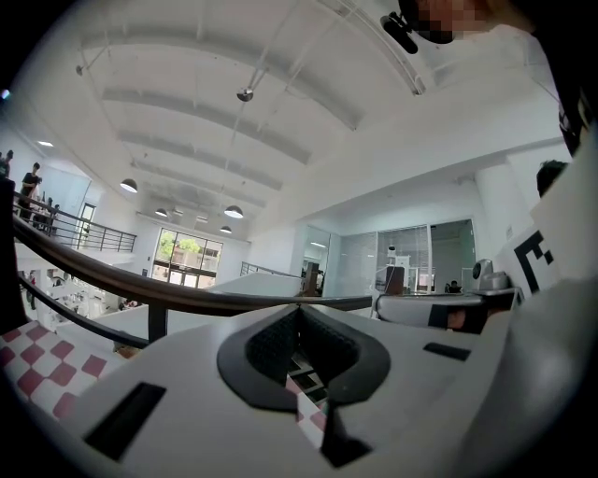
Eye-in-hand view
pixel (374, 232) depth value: 3.4m
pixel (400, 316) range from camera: 0.1m
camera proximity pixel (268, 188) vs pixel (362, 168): pixel (362, 168)
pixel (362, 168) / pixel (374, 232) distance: 2.1m
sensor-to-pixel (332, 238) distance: 4.0m
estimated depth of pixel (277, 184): 4.0m
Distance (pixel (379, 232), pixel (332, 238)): 1.3m
